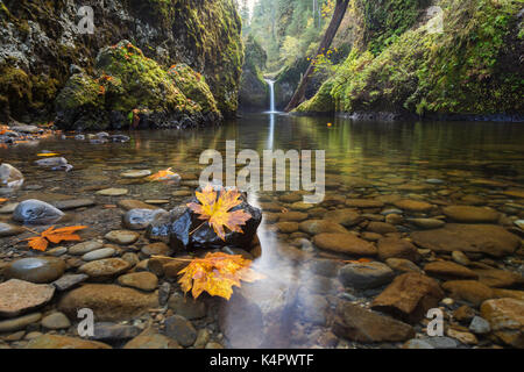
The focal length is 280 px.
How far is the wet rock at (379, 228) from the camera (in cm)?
174.2
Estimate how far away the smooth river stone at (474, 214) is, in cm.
188.0
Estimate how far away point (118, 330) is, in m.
0.90
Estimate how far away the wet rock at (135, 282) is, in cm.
116.8
